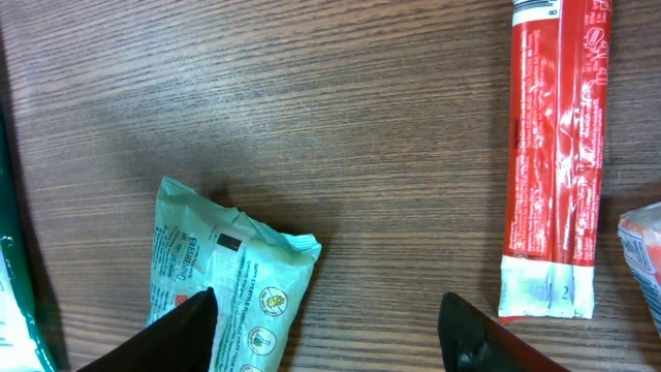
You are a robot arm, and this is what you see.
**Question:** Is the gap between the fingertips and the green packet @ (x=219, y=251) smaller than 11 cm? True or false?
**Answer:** True

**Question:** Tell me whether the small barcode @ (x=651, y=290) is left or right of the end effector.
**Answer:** Right

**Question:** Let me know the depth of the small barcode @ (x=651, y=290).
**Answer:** 11.0 cm

